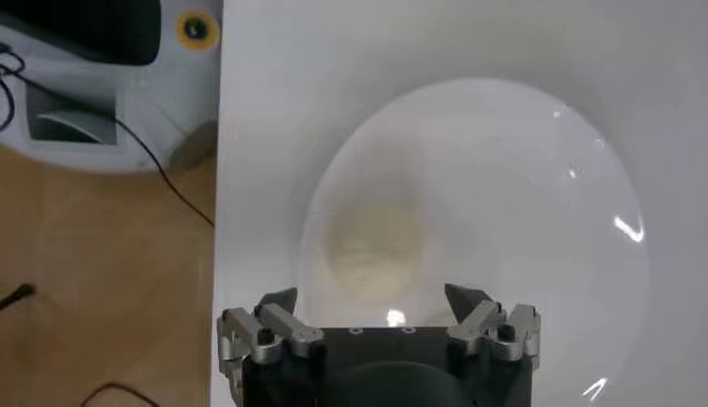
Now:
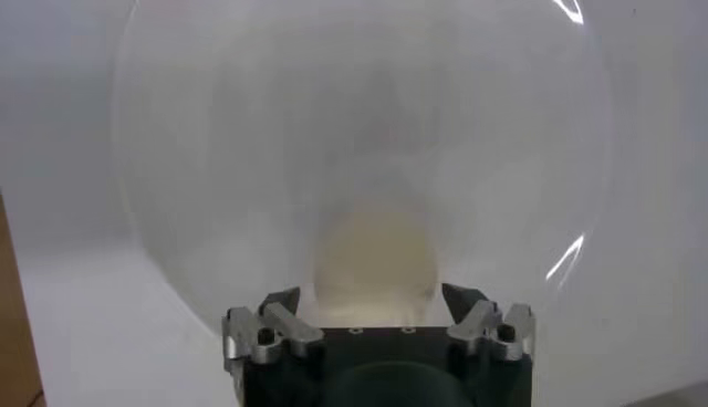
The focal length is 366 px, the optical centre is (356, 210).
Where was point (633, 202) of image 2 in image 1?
[665, 333]
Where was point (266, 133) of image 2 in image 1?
[391, 250]
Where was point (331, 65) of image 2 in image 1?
[442, 207]
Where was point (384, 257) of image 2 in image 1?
hidden
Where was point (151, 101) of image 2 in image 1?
[326, 225]
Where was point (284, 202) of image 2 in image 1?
[395, 300]
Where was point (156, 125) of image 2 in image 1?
[326, 240]
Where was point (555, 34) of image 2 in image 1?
[609, 202]
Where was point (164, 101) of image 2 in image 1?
[334, 225]
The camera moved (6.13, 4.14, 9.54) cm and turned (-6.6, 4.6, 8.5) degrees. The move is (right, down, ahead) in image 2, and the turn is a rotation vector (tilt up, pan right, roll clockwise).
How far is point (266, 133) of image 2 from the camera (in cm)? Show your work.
Same point in image 1: (391, 250)
Lens distortion: small
Corrected for the turn = (391, 250) rotated by (6.6, -4.6, -8.5) degrees = (364, 204)
Parallax in x = 364 - 266 = 98 px
Pixels from centre = 364 - 356 = 8 px
Depth = (focal length × move right - pixels from centre × move ahead) / parallax = (366 × 6.13 - 8 × 9.54) / 98 = (2243.58 - 76.32) / 98 = 2167.26 / 98 = 22.1 cm
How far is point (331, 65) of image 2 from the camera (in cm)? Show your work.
Same point in image 1: (442, 207)
Lens distortion: small
Corrected for the turn = (442, 207) rotated by (6.6, -4.6, -8.5) degrees = (408, 155)
Parallax in y = 155 - 65 = 90 px
Pixels from centre = 155 - 210 = -55 px
Depth = (focal length × move down - pixels from centre × move ahead) / parallax = (366 × 4.14 - (-55) × 9.54) / 90 = (1515.24 - (-524.7)) / 90 = 2039.94 / 90 = 22.7 cm
